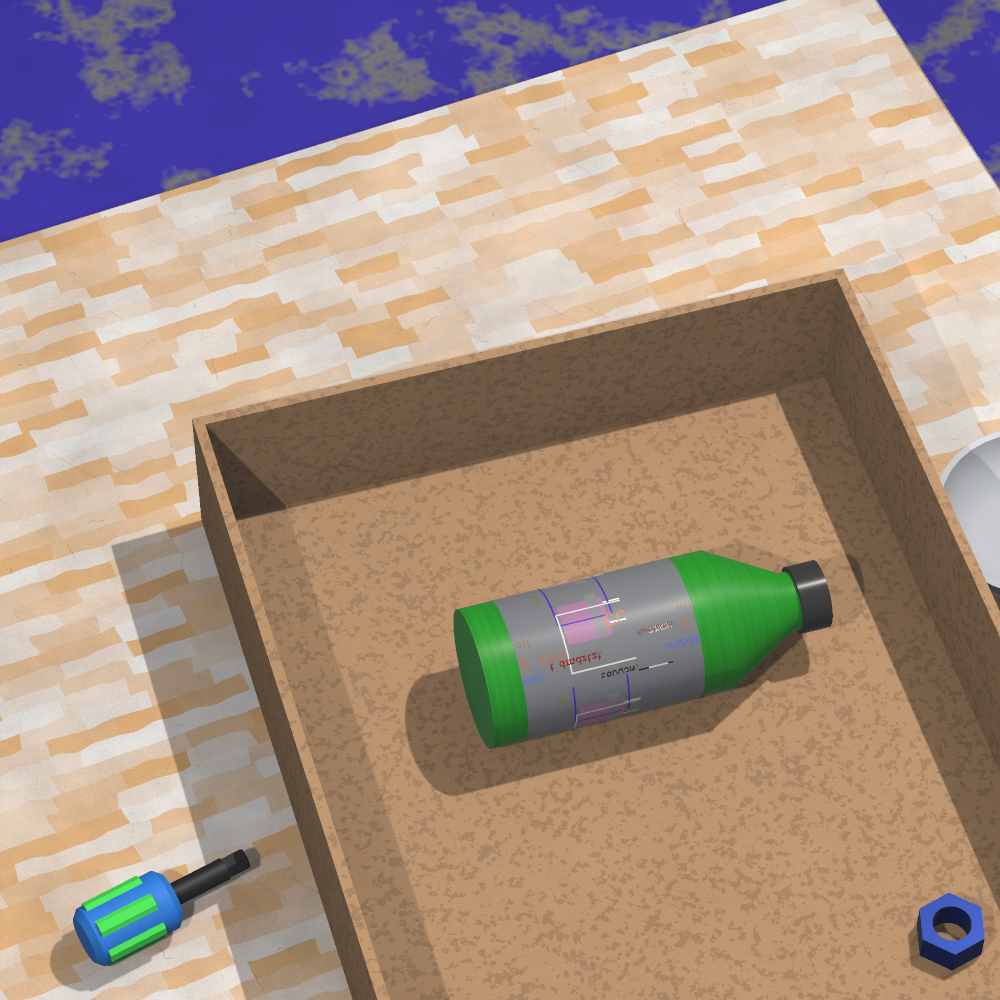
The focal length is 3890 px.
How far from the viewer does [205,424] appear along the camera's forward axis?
168.6 cm

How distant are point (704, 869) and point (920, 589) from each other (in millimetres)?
174

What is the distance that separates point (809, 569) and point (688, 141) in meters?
0.29

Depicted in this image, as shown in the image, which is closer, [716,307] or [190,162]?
[716,307]

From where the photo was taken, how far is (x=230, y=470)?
171.7 cm

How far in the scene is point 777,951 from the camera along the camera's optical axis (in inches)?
63.59

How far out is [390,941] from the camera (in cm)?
161.7

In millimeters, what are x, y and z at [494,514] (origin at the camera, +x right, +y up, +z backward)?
(-2, -7, -1747)

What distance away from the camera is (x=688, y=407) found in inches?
70.15

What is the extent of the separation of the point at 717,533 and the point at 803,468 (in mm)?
54

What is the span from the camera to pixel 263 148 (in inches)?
106.30

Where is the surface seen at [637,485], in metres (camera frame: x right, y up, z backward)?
(0.062, 0.007, -1.757)

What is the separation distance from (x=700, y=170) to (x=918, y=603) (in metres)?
0.27

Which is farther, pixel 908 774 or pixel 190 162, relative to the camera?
pixel 190 162

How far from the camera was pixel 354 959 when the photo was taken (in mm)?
1564

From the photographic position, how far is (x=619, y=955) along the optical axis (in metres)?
1.61

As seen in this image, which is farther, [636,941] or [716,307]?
[716,307]
